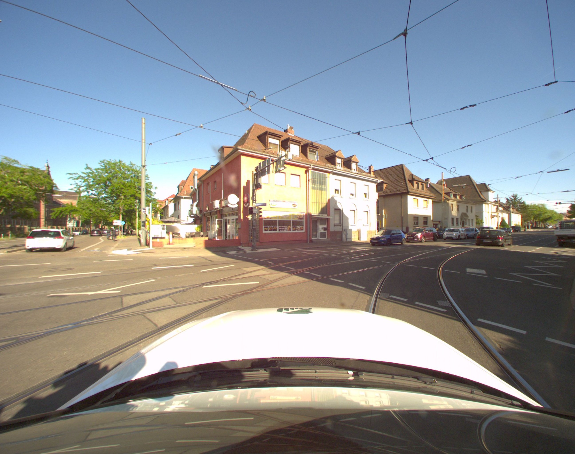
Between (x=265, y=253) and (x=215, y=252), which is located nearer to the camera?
(x=265, y=253)

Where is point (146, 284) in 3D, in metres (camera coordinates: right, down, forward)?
(-4.00, 1.61, 5.95)

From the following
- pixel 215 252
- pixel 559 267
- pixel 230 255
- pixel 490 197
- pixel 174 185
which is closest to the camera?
pixel 559 267

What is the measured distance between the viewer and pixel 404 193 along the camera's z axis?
110 ft

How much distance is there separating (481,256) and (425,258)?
3452 mm

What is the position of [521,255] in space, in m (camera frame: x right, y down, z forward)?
(12.24, 1.56, 11.47)

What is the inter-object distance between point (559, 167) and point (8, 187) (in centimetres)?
7548

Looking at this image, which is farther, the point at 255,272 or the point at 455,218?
the point at 455,218

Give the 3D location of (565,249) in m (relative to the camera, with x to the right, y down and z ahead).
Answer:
(19.30, 1.62, 15.17)

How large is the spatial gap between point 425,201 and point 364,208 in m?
17.3

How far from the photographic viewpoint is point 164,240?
18786 millimetres

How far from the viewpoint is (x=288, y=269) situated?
782 centimetres

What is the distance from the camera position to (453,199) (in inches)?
1671

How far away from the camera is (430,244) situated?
18.5 meters

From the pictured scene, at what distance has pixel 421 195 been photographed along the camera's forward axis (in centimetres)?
3547

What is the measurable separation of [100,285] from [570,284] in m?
12.8

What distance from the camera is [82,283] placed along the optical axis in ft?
20.1

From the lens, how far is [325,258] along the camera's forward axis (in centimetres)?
1051

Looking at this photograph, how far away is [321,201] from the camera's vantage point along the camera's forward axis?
22.2 meters

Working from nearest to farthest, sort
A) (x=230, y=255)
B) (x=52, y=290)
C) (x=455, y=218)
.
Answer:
(x=52, y=290) → (x=230, y=255) → (x=455, y=218)

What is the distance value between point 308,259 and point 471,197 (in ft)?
236

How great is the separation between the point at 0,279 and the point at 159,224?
1272 cm

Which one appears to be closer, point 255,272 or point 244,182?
point 255,272
